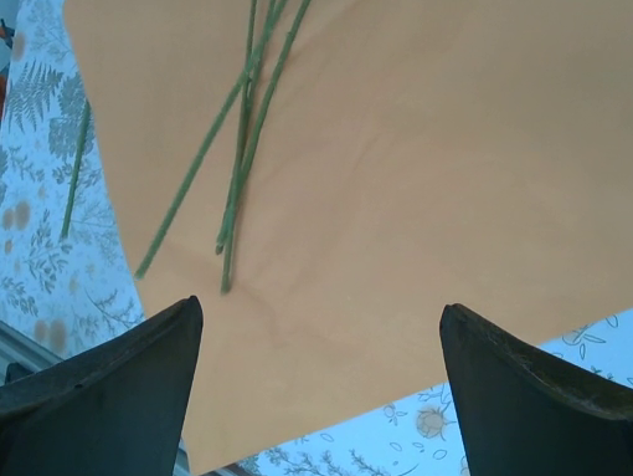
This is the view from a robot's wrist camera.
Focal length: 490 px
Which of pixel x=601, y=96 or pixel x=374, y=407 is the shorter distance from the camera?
Between pixel x=601, y=96 and pixel x=374, y=407, the one that comes first in depth is pixel x=601, y=96.
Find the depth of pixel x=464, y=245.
In camera coordinates, pixel x=464, y=245 has a depth of 31.1 centimeters.
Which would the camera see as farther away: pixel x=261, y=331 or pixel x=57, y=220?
As for pixel x=261, y=331 and pixel x=57, y=220, the farther away is pixel x=57, y=220.
